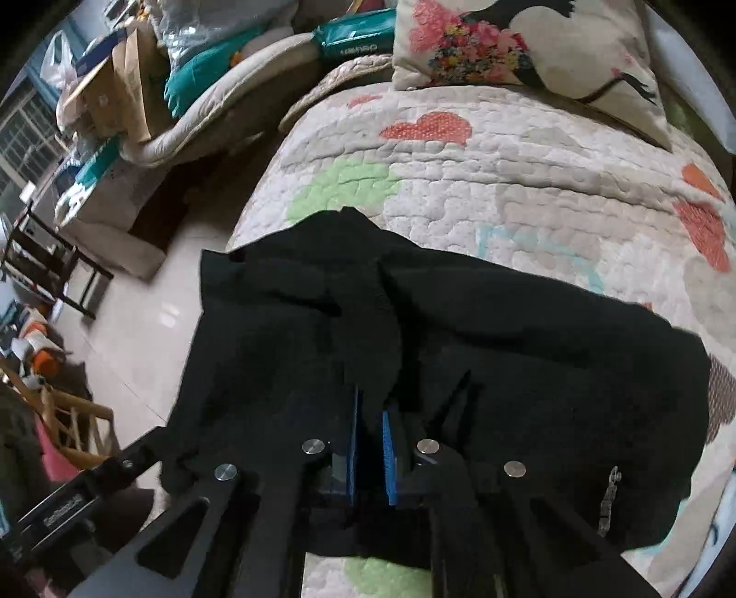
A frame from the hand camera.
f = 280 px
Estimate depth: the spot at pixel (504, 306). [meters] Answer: It's 0.128 m away.
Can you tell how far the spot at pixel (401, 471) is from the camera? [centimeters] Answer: It's 6.8 cm away.
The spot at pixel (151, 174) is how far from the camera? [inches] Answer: I'd estimate 30.2 in.
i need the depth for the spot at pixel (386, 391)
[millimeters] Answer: Approximately 118 mm.
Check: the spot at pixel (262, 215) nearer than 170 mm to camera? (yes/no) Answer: no
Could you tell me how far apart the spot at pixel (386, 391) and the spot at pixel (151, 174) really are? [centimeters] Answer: 121.9 cm or so.
